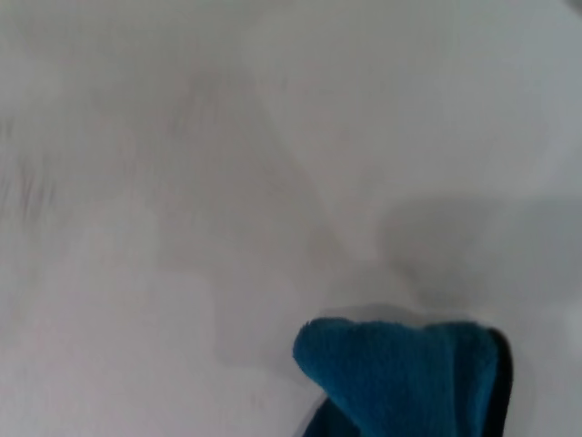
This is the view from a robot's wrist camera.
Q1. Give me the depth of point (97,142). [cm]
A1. ~23.9 centimetres

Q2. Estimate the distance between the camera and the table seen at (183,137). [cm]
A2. ~24.6 centimetres

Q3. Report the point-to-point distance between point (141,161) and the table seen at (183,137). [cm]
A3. ~2.1 centimetres

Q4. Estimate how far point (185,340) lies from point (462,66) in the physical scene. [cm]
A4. ~18.7 centimetres

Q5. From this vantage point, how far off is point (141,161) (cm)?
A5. ~24.0 centimetres

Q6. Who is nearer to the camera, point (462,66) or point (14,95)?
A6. Point (14,95)

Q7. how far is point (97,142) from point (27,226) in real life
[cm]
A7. ~4.5 centimetres

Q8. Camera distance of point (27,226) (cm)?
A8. ~22.7 centimetres

